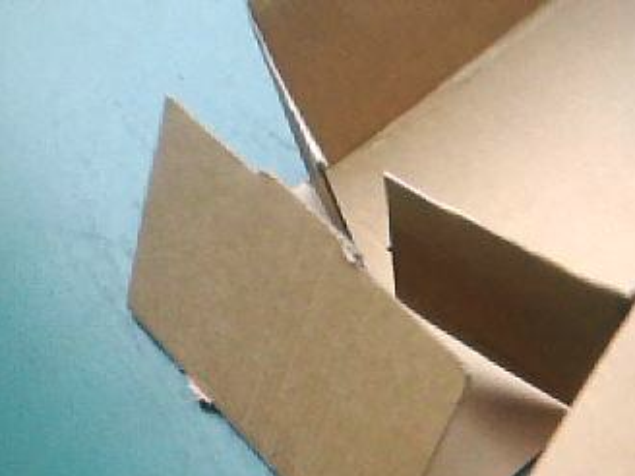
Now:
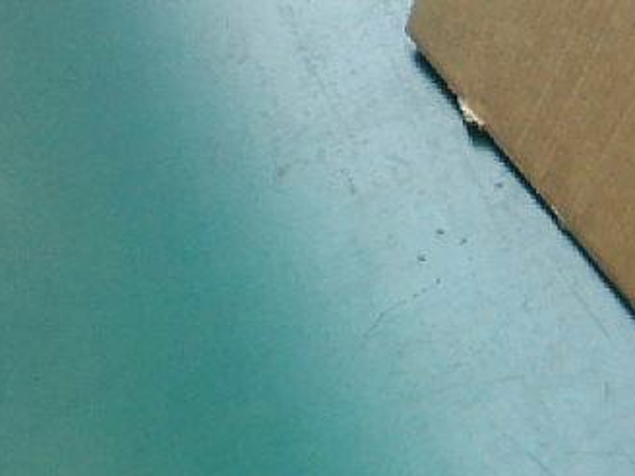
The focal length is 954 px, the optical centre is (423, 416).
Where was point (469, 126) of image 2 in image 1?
[199, 402]
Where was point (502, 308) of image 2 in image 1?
out of view
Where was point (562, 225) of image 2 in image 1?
out of view
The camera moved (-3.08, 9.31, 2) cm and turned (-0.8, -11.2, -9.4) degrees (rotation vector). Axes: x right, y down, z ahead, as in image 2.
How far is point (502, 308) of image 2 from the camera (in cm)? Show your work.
Same point in image 1: out of view, so can't triangulate
Estimated depth ≈ 33.7 cm
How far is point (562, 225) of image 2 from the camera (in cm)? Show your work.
Same point in image 1: out of view, so can't triangulate
Estimated depth ≈ 34.9 cm
